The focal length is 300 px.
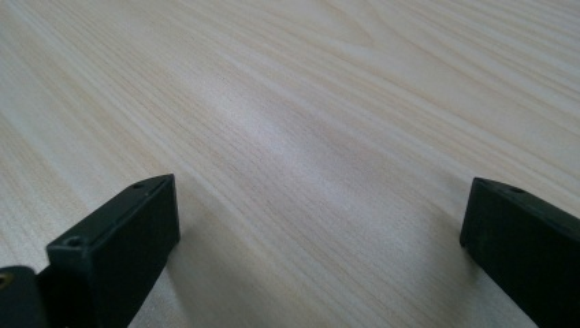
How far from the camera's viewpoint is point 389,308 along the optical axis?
3.44 inches

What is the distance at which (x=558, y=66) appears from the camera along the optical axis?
0.132 metres

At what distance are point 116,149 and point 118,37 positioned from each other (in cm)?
6.4

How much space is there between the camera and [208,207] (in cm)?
10.2

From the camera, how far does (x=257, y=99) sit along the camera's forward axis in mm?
124

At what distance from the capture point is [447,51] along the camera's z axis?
0.447 feet

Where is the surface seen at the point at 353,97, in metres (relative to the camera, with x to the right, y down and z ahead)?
(0.027, -0.028, 0.124)

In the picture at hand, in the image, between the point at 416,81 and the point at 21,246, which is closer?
the point at 21,246

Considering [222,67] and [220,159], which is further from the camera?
[222,67]

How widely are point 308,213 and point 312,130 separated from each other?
0.111 feet

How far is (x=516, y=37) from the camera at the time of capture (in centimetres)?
14.0

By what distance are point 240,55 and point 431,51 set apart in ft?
0.289

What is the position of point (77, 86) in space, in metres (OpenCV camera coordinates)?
(-0.092, -0.033, 0.128)

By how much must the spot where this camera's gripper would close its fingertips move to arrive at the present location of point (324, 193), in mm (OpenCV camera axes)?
(4, 4, -8)

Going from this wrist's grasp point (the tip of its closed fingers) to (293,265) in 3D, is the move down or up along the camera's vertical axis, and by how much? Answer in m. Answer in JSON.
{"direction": "down", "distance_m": 0.025}

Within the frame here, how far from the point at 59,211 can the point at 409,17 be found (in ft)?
0.563

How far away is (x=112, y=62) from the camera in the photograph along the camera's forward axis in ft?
0.440

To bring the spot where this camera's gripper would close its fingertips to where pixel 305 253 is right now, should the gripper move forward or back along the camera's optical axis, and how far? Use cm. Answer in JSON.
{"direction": "back", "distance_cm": 1.8}

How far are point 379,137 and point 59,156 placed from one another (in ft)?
0.402

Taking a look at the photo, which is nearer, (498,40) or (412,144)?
(412,144)

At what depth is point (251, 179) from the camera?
107 millimetres

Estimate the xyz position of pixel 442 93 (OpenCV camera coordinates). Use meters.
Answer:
(0.065, -0.030, 0.125)

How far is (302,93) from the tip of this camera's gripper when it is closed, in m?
0.038

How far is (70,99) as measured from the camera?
0.409 feet

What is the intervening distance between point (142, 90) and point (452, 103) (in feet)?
0.426
